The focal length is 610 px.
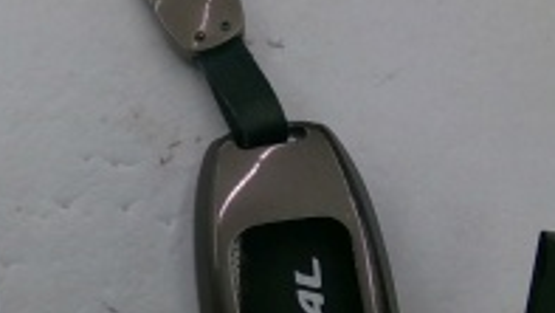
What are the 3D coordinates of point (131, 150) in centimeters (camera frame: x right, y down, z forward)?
(-3.7, -0.1, 15.2)

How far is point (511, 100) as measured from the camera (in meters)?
0.163

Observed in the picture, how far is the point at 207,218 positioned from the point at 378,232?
38 millimetres

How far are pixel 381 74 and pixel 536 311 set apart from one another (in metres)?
0.079

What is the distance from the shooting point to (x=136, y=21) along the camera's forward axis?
162 millimetres

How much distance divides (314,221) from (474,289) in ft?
0.148

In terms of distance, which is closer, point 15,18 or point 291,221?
point 291,221

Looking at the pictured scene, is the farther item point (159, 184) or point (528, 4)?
point (528, 4)

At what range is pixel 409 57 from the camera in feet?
0.539

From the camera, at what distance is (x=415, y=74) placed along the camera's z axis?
0.163 metres

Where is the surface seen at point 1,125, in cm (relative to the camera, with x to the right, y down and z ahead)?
(-7.1, -0.8, 15.1)

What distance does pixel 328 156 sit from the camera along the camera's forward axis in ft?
0.453

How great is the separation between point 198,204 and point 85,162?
3.5 cm

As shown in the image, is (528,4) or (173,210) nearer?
(173,210)

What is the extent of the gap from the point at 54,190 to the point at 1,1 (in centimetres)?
5.5

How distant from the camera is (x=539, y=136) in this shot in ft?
0.527

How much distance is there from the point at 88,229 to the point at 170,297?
26mm

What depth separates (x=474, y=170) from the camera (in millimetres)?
157

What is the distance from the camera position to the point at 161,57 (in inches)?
6.28

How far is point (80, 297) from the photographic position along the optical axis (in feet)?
0.460

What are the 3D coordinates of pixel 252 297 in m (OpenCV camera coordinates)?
(-0.006, 0.030, 0.127)
